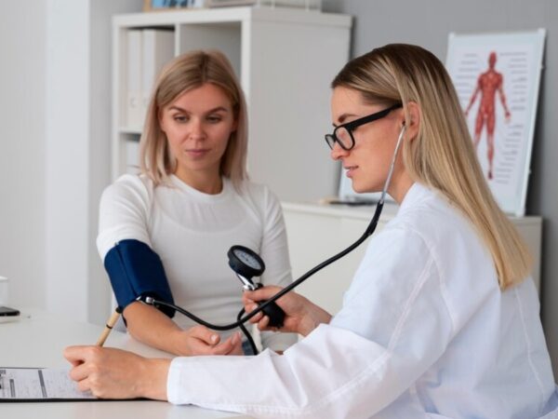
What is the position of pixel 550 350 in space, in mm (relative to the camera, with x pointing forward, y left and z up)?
(3241, -855, -444)

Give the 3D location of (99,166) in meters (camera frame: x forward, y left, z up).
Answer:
(4.28, 0.75, 0.18)

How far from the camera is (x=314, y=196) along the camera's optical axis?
12.8 ft

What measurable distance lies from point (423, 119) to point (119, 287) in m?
0.84

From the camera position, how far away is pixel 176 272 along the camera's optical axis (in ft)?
8.01

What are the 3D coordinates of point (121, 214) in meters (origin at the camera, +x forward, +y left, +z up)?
(2.37, 0.36, -0.01)

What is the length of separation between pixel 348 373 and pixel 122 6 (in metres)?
3.04

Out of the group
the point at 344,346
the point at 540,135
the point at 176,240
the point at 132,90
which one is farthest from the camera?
the point at 132,90

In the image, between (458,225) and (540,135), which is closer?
(458,225)

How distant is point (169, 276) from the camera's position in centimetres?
243

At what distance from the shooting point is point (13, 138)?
4.34 m

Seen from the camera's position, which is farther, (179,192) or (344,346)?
(179,192)

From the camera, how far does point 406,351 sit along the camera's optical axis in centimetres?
155

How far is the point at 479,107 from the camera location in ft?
11.0

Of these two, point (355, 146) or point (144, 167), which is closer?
point (355, 146)

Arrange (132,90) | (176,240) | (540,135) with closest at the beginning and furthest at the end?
(176,240), (540,135), (132,90)

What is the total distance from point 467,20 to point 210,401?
2160 millimetres

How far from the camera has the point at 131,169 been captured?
4.16m

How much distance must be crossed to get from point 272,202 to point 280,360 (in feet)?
3.52

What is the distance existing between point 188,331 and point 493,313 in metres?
0.67

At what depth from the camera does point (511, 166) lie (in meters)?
3.24

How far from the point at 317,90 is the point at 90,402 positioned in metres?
2.33

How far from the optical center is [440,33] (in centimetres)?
353
